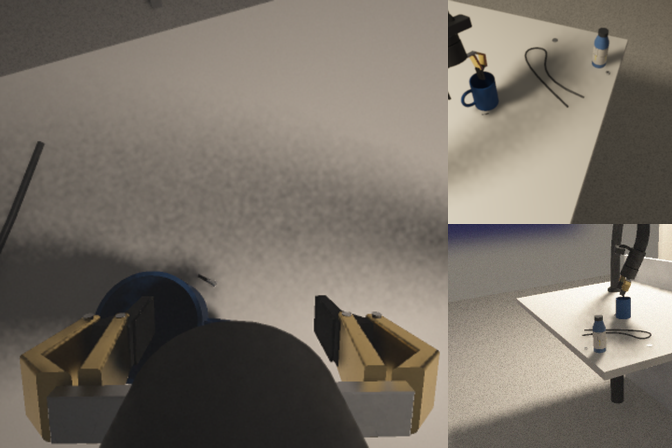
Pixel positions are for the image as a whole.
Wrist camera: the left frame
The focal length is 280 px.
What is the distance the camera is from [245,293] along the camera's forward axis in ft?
0.884

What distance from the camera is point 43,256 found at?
0.279m

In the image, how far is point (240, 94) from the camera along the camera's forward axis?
0.335 m

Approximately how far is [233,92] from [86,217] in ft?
0.718

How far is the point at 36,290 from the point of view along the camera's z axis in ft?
0.886

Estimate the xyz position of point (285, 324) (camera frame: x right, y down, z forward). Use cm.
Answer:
(6.0, 9.6, 26.2)

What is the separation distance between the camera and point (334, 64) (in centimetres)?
35.0

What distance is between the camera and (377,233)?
0.942ft

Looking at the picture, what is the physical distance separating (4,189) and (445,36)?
58.7 cm

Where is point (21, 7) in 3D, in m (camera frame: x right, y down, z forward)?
(-0.948, -1.023, 1.385)

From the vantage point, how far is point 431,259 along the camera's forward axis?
0.280m

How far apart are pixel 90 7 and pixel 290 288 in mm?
1735

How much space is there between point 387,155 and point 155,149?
0.886ft

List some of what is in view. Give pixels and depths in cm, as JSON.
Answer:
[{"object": "bolt", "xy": [208, 280], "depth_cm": 26.8}]

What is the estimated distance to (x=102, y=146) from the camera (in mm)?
312

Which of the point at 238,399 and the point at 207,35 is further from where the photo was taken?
the point at 207,35
